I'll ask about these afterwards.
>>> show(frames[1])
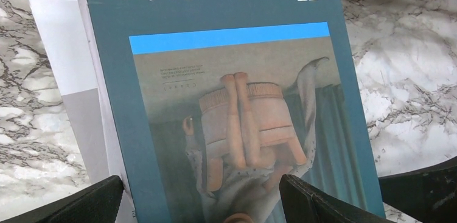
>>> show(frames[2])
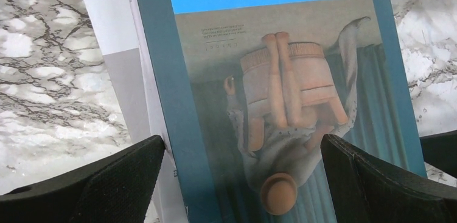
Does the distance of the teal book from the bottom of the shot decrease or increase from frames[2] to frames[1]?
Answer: decrease
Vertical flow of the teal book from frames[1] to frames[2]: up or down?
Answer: up
